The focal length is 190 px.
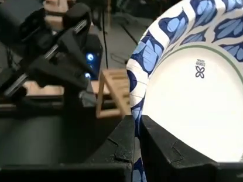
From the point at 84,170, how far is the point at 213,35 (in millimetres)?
142

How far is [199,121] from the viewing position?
14.8cm

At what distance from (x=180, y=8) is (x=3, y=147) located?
1.807 ft

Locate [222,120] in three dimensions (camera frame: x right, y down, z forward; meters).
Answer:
(0.083, 0.025, 0.155)

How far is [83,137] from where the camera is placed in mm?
570

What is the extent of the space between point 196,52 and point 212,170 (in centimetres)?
12.7

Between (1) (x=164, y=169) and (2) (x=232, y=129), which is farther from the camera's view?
(2) (x=232, y=129)

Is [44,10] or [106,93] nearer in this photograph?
[44,10]

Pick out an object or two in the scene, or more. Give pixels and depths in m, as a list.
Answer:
- blue-rimmed bowl [211, 82]: 0.153 m

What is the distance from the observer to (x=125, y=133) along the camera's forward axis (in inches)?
3.14

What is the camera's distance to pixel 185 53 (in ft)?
0.47

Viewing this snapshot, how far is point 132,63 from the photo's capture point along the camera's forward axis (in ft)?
0.32

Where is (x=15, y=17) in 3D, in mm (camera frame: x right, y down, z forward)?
(-123, -86, 223)

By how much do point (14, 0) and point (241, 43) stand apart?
241mm

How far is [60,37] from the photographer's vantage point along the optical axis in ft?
0.88

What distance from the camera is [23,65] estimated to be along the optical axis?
25.4 centimetres

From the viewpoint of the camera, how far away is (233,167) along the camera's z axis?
0.113 feet

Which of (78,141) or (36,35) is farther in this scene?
(78,141)
